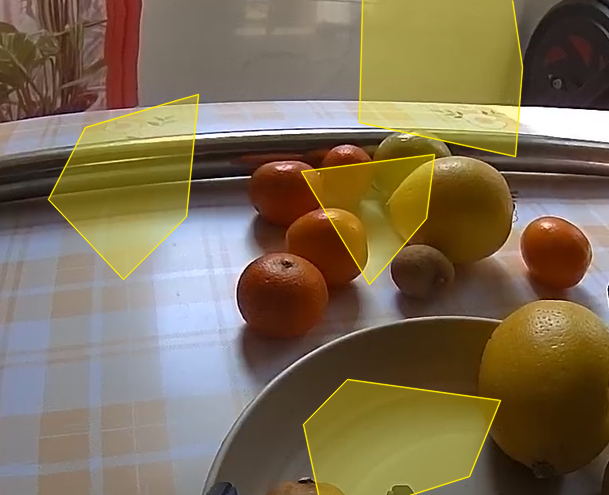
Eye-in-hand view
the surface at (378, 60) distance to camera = 1.51 m
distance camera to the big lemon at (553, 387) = 0.18 m
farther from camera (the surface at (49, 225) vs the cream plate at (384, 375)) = the surface at (49, 225)
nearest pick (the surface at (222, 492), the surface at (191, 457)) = the surface at (222, 492)
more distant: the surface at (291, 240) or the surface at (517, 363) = the surface at (291, 240)
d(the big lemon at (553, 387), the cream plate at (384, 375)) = 0.06 m
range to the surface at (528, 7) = 1.47 m
